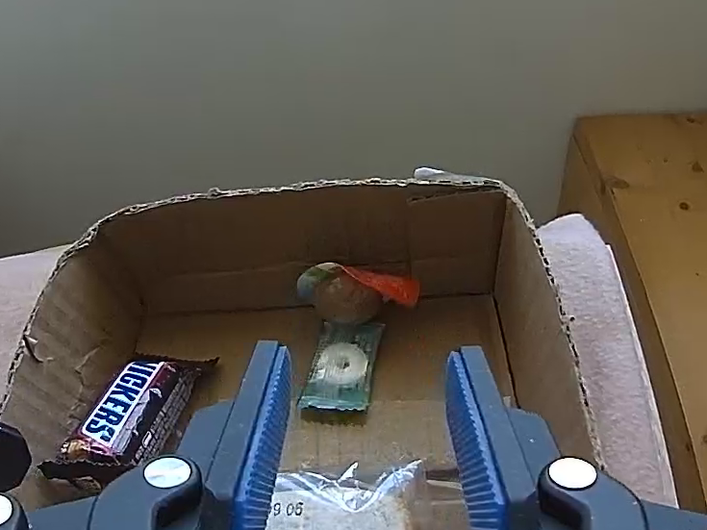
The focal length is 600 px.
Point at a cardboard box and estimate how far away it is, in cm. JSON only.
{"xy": [195, 278], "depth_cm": 24.2}
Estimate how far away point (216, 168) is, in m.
0.757
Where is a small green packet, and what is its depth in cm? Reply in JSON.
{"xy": [340, 378], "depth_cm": 21.4}
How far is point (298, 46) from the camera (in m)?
0.635
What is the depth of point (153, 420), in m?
0.185
